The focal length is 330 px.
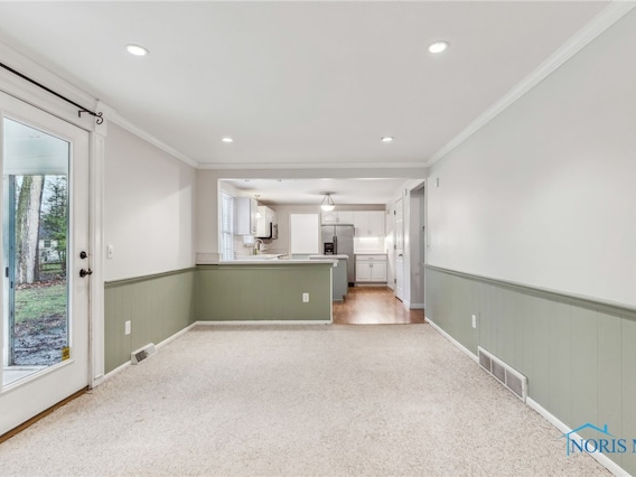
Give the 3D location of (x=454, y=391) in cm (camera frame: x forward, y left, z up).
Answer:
(256, -108, -121)

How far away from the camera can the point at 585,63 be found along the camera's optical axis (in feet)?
5.85

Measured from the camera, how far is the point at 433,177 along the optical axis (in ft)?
14.6

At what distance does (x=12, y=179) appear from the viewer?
84.0 inches

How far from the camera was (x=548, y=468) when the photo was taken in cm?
166

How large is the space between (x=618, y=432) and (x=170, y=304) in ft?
13.5

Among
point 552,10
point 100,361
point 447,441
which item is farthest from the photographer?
point 100,361

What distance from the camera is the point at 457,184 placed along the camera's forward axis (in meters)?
3.66

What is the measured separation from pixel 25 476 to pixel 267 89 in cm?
268

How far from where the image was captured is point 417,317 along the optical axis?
5171 millimetres

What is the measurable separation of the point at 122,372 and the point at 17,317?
3.78ft

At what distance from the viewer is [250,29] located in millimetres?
1779

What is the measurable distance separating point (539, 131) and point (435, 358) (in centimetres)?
226

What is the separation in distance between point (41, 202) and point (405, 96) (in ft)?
9.12

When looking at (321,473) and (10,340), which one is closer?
(321,473)

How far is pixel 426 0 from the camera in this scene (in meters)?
1.54

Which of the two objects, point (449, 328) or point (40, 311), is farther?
point (449, 328)

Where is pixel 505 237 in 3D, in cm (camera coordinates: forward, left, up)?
(262, -153, 0)

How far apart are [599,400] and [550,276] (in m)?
0.73

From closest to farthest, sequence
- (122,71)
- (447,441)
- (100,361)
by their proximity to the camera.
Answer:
(447,441) < (122,71) < (100,361)

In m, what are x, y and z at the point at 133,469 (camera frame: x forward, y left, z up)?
(1.73, 0.96, -1.20)

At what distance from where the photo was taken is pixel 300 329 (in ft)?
14.8

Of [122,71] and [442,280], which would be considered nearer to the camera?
[122,71]
